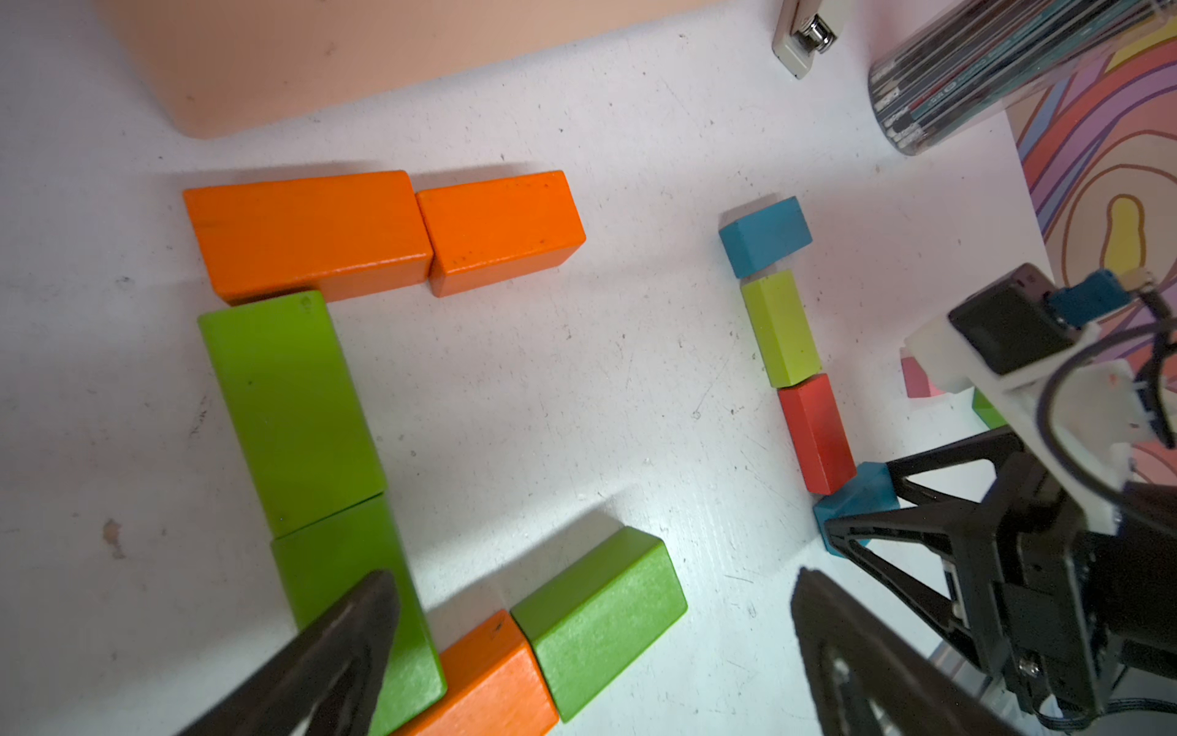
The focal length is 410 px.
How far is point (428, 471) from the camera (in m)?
0.152
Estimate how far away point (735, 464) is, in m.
0.219
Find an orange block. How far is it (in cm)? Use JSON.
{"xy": [333, 233], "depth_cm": 12.4}
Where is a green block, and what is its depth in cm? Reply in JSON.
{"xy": [607, 606], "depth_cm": 14.7}
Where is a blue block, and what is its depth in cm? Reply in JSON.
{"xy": [770, 233], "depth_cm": 23.4}
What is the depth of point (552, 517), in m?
0.171
